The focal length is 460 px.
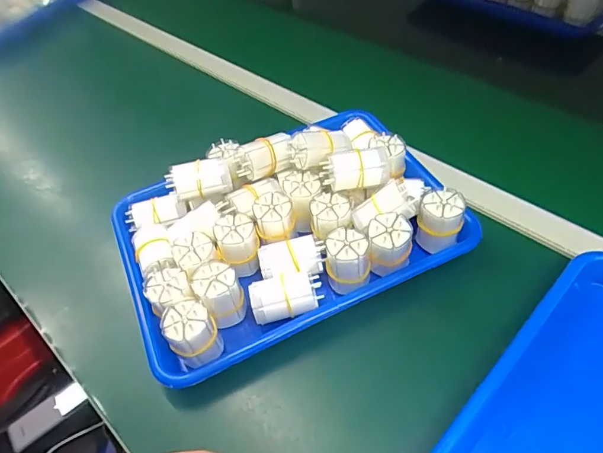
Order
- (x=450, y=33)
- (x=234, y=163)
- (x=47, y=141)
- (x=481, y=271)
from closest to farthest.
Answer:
(x=481, y=271) → (x=234, y=163) → (x=450, y=33) → (x=47, y=141)

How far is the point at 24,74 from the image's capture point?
0.929 metres

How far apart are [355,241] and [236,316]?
128 mm

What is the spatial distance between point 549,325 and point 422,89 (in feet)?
1.673

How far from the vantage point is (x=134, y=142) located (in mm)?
1086

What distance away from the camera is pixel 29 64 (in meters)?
0.917

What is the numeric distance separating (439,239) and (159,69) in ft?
2.254

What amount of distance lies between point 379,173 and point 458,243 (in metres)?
0.101

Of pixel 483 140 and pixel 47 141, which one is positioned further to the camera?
pixel 47 141

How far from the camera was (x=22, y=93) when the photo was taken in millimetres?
948

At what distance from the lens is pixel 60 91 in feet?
3.211

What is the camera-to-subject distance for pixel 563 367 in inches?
14.47

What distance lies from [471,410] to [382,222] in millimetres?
168

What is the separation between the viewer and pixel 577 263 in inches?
16.28

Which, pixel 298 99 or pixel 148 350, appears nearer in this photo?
pixel 148 350

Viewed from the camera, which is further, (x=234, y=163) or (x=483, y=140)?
(x=483, y=140)

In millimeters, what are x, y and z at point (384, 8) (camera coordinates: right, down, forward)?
(168, -440, 928)

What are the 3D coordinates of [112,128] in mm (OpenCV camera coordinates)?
(-438, -227, 1066)

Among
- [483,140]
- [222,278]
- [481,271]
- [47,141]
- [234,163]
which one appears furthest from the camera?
[47,141]

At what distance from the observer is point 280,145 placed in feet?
1.605

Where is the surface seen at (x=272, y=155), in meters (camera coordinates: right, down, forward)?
(-0.031, -0.075, 0.483)

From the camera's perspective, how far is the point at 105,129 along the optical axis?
107.8cm

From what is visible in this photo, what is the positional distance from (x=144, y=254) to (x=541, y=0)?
697 millimetres
